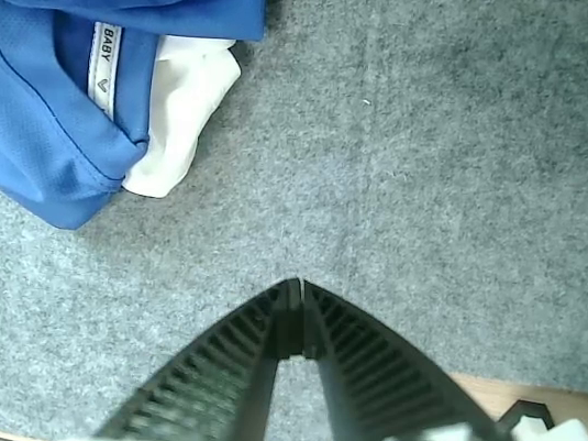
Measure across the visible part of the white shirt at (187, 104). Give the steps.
Real size ≈ 7.6 cm
Opposite edges: (162, 197), (205, 39)
Size in the image = √((205 - 162)² + (197 - 39)²) = 164 px
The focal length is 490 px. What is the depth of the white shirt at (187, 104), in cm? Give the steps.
Distance = focal length · real size / size in the image = 490 · 7.6 / 164 = 22.7 cm
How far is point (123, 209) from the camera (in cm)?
26.3
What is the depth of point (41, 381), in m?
0.292
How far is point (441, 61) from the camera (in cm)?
22.3
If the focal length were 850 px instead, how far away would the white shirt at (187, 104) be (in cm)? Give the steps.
Distance = focal length · real size / size in the image = 850 · 7.6 / 164 = 39.4 cm
